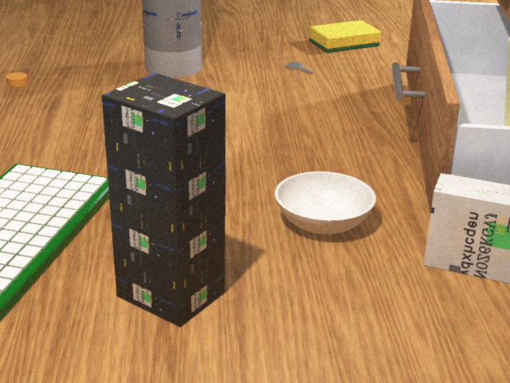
Query: Judging from the image, how far is the box at x=166, y=194 from the sponge at x=344, y=36? Use centimetres. No need to be exact. Write numbers in words.
Result: Seventy-eight centimetres
Query: The bowl at x=324, y=201 vs point x=313, y=325, which is nearer the lens?
Result: Point x=313, y=325
Query: The cap at x=17, y=79 and point x=122, y=370: distance? Use centimetres. No need to be exact. Write numbers in words.
Result: Sixty-six centimetres
Query: What distance separates point x=313, y=325 from the bowl at x=324, y=201? Use centimetres. No need to be exact. Write numbers in words.
Result: Twenty-one centimetres
Query: Point x=460, y=33 and point x=495, y=108: distance? Use centimetres. No need to be exact. Write numbers in words.
Result: Fifteen centimetres
Query: The sponge at x=344, y=36 closer than 200 centimetres to the lens? Return a boolean.
Result: True
Query: Estimate how far from the lens the cap at x=17, y=79 is. Use centimetres. No need to be exact. Write numbers in words.
Result: One hundred twenty-one centimetres
Query: Which one is deeper in the image, the box at x=166, y=194 or point x=495, y=108?
Result: Point x=495, y=108
